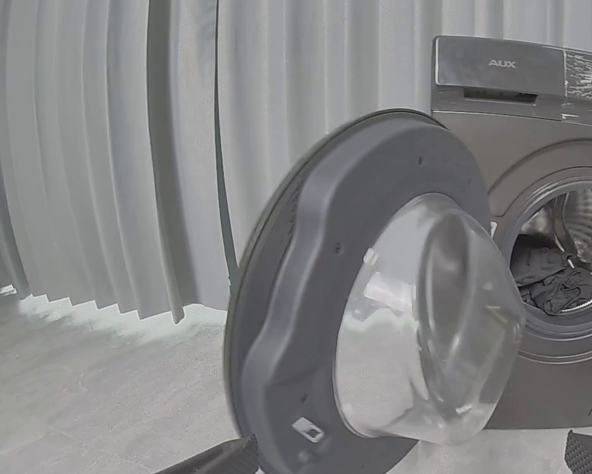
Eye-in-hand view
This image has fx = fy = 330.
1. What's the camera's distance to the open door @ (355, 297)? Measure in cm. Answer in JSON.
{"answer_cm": 27}
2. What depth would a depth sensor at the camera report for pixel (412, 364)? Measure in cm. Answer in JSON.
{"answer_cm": 24}
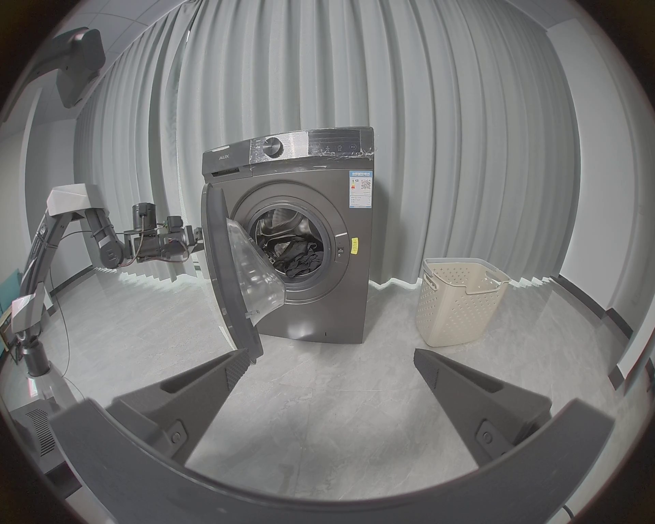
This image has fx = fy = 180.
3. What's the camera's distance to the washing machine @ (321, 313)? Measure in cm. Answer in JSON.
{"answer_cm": 71}
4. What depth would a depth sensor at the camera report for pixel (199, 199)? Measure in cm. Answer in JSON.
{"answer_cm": 110}
